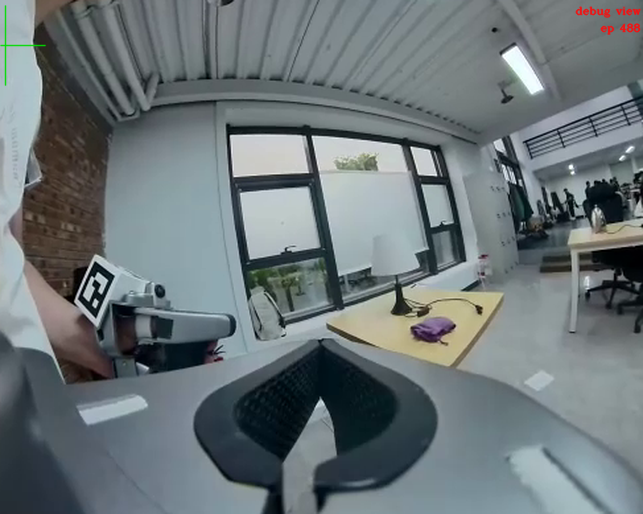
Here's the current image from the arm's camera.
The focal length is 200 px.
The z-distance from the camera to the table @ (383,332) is 0.7 m.
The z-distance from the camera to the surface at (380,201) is 2.6 m.
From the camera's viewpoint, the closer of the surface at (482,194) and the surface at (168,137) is the surface at (168,137).
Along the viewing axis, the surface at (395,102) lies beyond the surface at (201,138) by 0.7 m.
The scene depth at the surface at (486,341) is 1.4 m.
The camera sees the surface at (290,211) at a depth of 2.1 m.
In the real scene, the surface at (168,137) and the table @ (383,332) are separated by 2.2 m, point to point.
